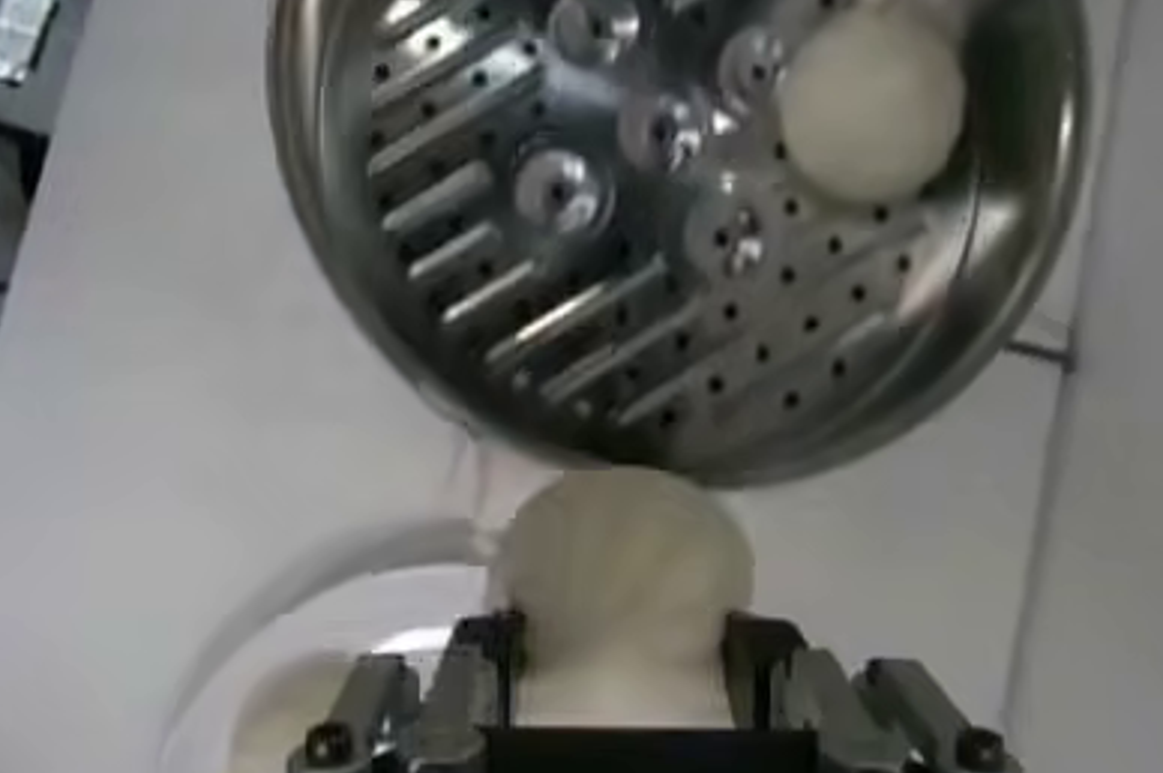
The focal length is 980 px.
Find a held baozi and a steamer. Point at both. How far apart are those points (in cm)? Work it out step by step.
Held baozi: at (618, 582), depth ≈ 23.1 cm
Steamer: at (508, 25), depth ≈ 41.0 cm
Difference in the image plane ≈ 20.4 cm
Depth difference = 41.0 - 23.1 = 17.9 cm
Distance = √(difference in the image plane² + depth difference²) = √(20.4² + 17.9²) = 27.1 cm
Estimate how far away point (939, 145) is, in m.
0.392
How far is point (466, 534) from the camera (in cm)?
54.1
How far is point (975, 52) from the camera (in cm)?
41.2
